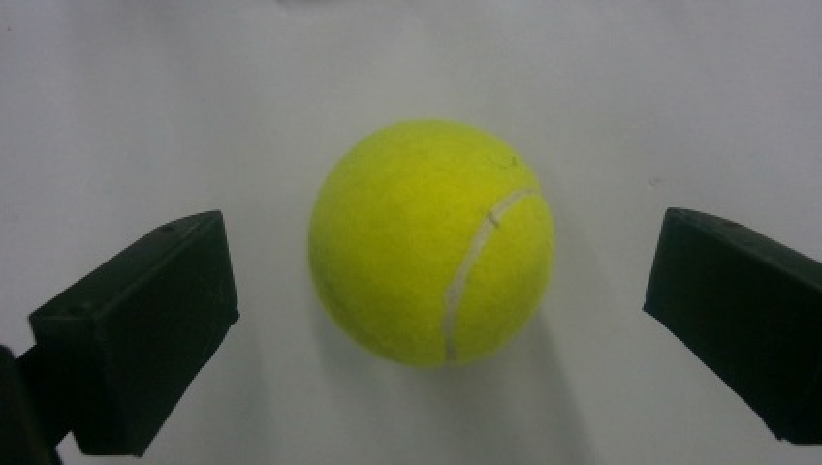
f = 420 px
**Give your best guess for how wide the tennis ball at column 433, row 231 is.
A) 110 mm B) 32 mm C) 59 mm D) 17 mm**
C

